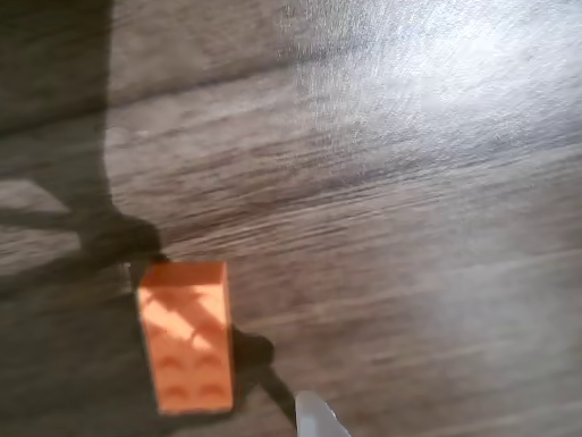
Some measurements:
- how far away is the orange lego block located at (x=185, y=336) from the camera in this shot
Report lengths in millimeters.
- 73 millimeters, roughly.
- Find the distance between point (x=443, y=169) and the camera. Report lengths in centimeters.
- Roughly 8.1 centimeters.
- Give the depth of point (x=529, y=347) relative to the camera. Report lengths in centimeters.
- Its depth is about 9.8 centimeters.
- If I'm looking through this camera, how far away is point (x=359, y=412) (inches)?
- It's about 3.9 inches away.
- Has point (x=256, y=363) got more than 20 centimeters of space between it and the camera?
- no
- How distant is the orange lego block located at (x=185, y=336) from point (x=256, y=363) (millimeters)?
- I'd say 24 millimeters.
